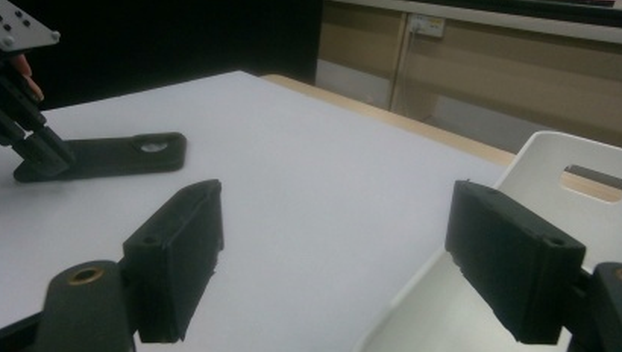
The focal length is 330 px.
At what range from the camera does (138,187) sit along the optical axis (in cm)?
33.0

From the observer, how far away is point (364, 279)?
24.7cm

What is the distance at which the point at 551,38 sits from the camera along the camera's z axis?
130.6 cm

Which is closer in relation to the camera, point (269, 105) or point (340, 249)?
point (340, 249)

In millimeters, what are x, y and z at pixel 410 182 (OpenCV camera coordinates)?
(109, 8, 365)

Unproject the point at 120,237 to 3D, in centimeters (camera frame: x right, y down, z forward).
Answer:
(-15.8, 5.1, 27.0)

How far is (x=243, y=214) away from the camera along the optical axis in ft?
1.00

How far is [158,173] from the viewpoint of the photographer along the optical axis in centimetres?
35.3

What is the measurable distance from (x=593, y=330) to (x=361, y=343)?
0.196ft

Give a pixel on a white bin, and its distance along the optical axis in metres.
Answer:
(592, 158), 0.254 metres

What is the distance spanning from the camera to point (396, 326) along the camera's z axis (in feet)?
0.43

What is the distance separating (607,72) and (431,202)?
1.40 metres

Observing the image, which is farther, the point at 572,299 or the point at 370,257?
the point at 370,257

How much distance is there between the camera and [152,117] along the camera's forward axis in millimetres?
473

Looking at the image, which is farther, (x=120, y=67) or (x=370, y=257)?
(x=120, y=67)

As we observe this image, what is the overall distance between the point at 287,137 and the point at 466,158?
0.23m

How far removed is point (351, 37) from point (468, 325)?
188.4 centimetres

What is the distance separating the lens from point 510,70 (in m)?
1.44
